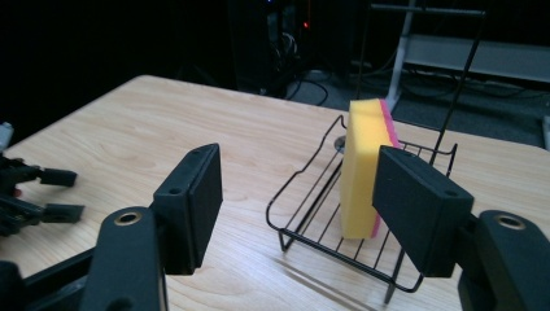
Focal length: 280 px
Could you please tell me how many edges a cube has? A cube has 12 edges.
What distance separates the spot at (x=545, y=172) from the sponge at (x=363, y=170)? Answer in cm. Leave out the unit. 30.6
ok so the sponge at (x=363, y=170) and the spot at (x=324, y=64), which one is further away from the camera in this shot spot at (x=324, y=64)
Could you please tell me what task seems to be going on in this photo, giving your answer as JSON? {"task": "placing a sponge in a wire rack or taking it out"}
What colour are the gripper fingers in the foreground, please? The gripper fingers are a dark, nearly black colour.
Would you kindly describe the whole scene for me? A yellow sponge with a pink side stands upright in a black wire rack on a light wood-look table. Dark gripper fingers reach in from the bottom of the view, with one of them close to the sponge. The background is dim, with some cables on the floor and parts of another dark device at the left edge.
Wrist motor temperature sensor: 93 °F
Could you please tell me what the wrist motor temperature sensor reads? 93 °F
